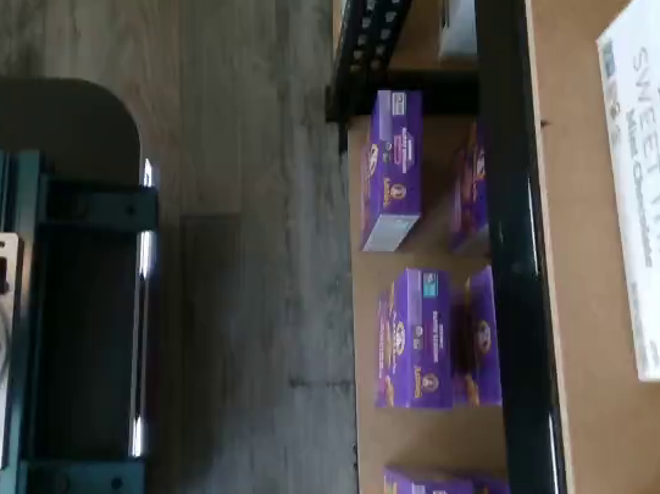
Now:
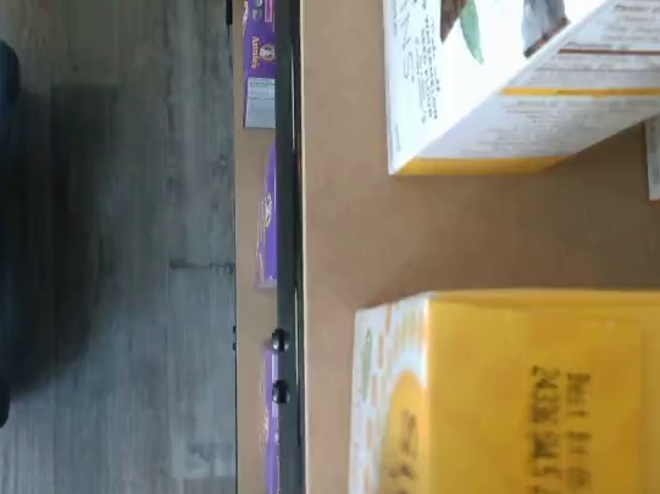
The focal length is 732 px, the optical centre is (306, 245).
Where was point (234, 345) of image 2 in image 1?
[356, 465]
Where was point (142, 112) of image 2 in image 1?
[262, 238]
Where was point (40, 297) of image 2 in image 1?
[169, 415]
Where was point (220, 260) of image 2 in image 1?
[336, 378]
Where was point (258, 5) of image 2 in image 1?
[387, 149]
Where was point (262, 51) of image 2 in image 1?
[393, 191]
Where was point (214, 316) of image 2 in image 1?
[332, 434]
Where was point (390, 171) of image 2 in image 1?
[642, 378]
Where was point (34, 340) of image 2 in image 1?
[163, 459]
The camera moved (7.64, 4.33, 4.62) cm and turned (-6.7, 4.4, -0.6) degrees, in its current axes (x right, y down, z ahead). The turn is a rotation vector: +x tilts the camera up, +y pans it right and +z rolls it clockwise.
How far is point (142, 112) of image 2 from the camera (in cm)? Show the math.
In image 1: (262, 238)
Lens distortion: small
Corrected for the turn = (262, 238) rotated by (6.7, -4.4, 0.6) degrees = (205, 151)
Parallax in x = 205 - 142 = 63 px
Pixels from centre = 205 - 306 = -101 px
Depth = (focal length * move right - pixels from centre * move ahead) / parallax = (732 * 7.64 - (-101) * 4.62) / 63 = (5592.48 - (-466.62)) / 63 = 6059.1 / 63 = 96.2 cm
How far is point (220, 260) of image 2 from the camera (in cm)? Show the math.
In image 1: (336, 378)
Lens distortion: small
Corrected for the turn = (336, 378) rotated by (6.7, -4.4, 0.6) degrees = (279, 291)
Parallax in x = 279 - 220 = 59 px
Pixels from centre = 279 - 306 = -27 px
Depth = (focal length * move right - pixels from centre * move ahead) / parallax = (732 * 7.64 - (-27) * 4.62) / 59 = (5592.48 - (-124.74)) / 59 = 5717.22 / 59 = 96.9 cm
